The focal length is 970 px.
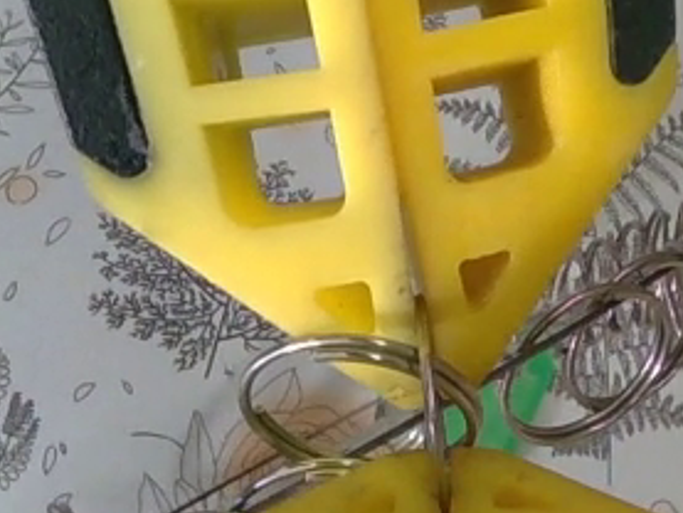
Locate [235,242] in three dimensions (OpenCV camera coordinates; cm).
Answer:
(-0.9, -0.1, 8.2)

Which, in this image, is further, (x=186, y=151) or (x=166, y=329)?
(x=166, y=329)

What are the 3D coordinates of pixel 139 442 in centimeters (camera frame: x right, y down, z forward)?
(-4.6, 4.2, 23.2)

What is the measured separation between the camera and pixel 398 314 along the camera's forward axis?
8.6 centimetres

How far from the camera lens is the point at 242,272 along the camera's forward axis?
8.3 centimetres

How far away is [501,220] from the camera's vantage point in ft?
0.27

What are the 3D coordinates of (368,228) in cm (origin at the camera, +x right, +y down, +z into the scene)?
(0.2, -0.3, 8.2)

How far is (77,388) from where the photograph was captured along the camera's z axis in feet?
0.77

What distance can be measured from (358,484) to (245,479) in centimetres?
15.3

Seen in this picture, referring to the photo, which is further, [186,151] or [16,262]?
[16,262]

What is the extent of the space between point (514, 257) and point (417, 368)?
0.044 ft

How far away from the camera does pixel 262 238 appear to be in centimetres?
8.2

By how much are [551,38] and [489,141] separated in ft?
0.65

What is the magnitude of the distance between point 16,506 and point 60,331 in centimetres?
3.9

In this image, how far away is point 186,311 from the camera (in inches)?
9.57

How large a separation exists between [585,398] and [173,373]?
103 millimetres

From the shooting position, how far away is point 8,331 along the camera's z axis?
236mm

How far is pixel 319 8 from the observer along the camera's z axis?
2.86 inches

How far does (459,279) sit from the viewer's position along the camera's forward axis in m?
0.09
